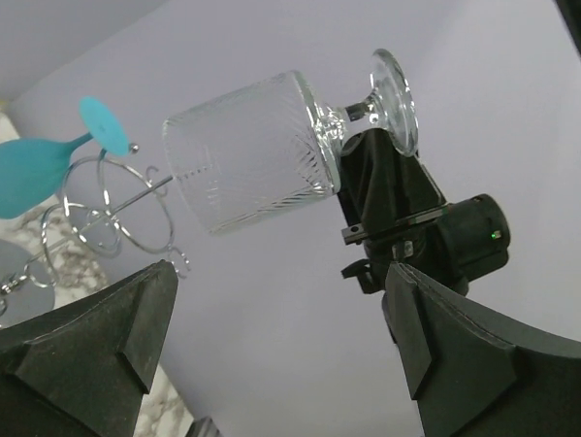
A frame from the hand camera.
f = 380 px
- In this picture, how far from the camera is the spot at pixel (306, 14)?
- Around 66.6cm
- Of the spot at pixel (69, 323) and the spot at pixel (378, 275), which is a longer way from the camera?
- The spot at pixel (378, 275)
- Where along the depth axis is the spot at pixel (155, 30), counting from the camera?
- Around 70.3cm
